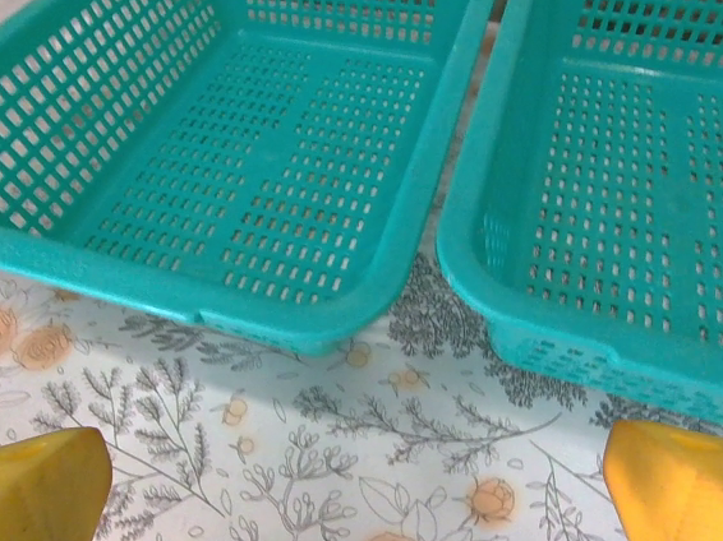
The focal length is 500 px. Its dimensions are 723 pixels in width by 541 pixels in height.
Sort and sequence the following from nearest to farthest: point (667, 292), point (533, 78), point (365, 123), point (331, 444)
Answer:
point (331, 444), point (667, 292), point (533, 78), point (365, 123)

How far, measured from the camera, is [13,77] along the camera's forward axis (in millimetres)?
271

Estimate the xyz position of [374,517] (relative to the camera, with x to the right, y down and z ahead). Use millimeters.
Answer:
(6, 110, 224)

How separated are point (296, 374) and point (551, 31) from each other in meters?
0.32

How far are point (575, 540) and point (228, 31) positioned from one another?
0.44 metres

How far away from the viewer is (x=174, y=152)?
14.06 inches

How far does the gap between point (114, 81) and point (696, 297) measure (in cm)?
39.0

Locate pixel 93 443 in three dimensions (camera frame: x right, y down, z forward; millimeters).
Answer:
(-48, 31, 89)

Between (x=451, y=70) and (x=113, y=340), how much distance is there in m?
0.23

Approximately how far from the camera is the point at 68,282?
6.82 inches

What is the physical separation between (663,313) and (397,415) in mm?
156

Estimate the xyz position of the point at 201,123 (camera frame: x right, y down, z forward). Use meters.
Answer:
(-0.123, -0.113, 0.375)

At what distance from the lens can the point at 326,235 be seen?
1.031ft

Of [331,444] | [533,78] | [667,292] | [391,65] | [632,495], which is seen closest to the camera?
[632,495]

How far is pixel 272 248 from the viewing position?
30.8 cm

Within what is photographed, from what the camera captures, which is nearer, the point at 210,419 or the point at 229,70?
the point at 210,419

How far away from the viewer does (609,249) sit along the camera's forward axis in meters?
0.30

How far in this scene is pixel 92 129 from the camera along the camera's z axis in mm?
324

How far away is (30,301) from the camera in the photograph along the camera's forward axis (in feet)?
0.96

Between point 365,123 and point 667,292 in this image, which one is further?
point 365,123

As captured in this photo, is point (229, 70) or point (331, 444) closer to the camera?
point (331, 444)

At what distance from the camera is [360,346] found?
27.1 cm

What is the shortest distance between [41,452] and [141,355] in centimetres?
20.6
